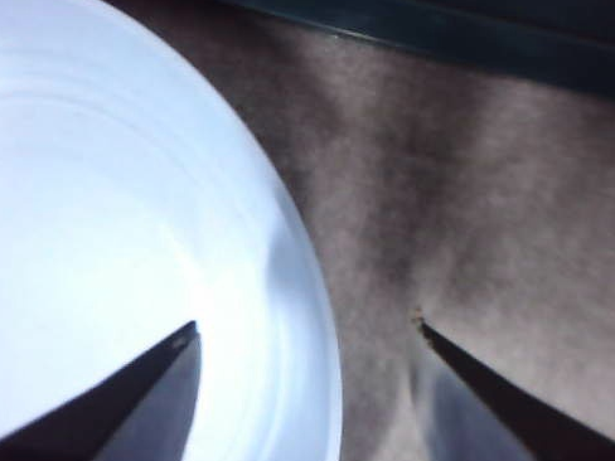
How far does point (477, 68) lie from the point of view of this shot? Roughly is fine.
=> About 130 millimeters
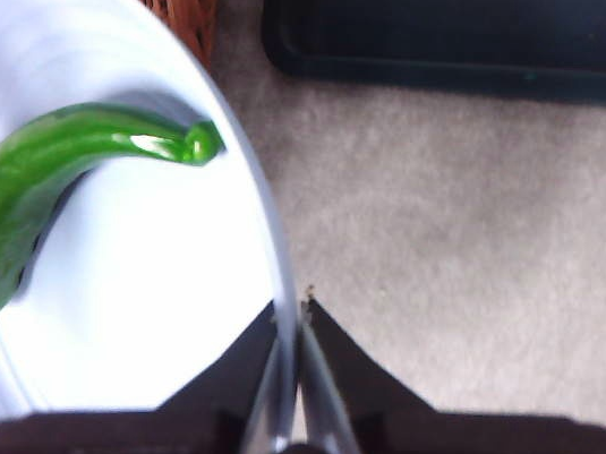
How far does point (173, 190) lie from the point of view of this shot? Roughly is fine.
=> About 164 millimeters
